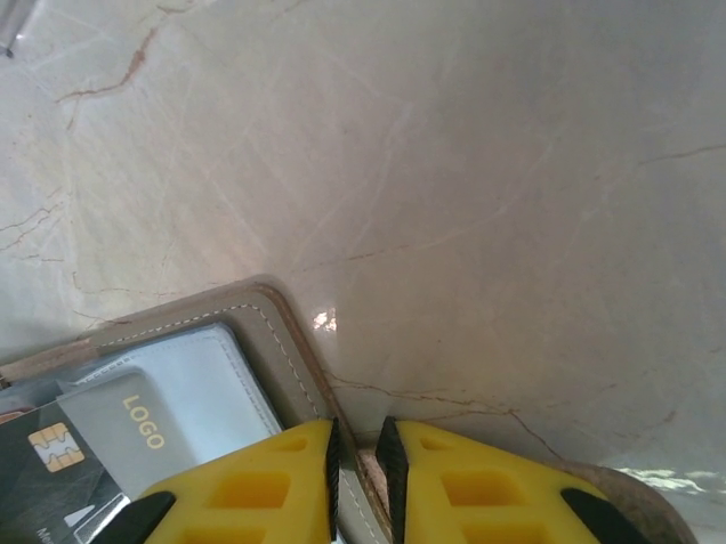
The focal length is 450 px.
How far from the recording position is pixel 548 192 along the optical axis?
0.205ft

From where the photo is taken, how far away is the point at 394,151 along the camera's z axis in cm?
6.7

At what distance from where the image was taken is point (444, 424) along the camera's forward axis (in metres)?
0.086

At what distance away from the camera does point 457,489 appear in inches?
2.78

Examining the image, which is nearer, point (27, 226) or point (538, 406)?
point (538, 406)

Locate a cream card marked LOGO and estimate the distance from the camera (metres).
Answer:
(140, 421), 0.108 metres

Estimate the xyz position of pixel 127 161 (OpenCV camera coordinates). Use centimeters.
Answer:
(-4.6, -2.1, 8.6)

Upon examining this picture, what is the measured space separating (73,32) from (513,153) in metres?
0.078

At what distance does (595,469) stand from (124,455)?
4.17 inches

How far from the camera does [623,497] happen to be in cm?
7.6

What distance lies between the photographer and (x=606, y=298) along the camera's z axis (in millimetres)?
66

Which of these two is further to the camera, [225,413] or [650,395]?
[225,413]

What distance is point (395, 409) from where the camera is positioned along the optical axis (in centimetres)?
8.8

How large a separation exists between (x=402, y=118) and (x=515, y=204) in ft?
0.067

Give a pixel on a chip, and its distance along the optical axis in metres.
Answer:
(56, 446), 0.108 metres

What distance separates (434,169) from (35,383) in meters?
0.122

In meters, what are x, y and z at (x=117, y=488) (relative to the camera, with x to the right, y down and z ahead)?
(-0.064, 0.056, 0.114)

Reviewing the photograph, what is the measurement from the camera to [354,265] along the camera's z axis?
78 mm

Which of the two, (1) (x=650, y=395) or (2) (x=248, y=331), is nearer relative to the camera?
(1) (x=650, y=395)
